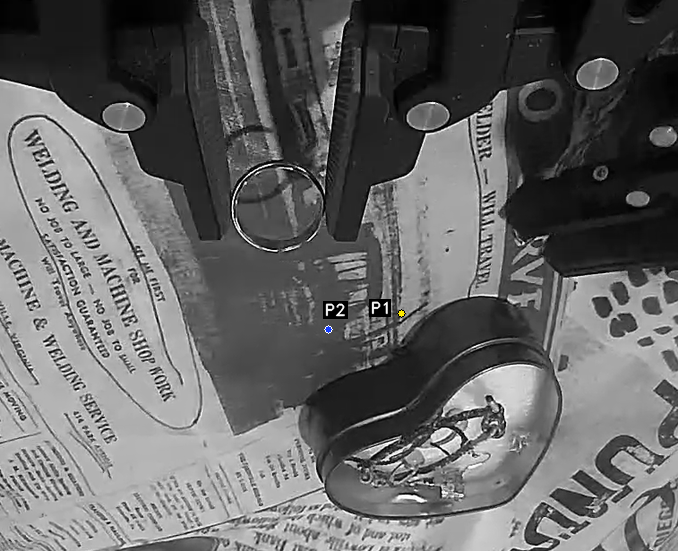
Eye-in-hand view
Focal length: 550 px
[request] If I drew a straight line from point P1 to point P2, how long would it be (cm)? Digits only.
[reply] 2.7
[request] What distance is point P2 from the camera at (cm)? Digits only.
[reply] 19.3
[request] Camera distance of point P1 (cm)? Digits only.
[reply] 19.9
